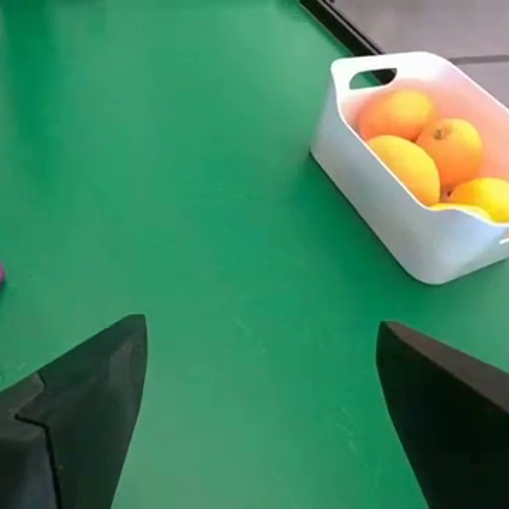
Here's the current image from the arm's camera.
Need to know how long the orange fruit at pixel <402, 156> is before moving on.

approximately 65 millimeters

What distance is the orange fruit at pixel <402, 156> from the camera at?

approximately 360 millimeters

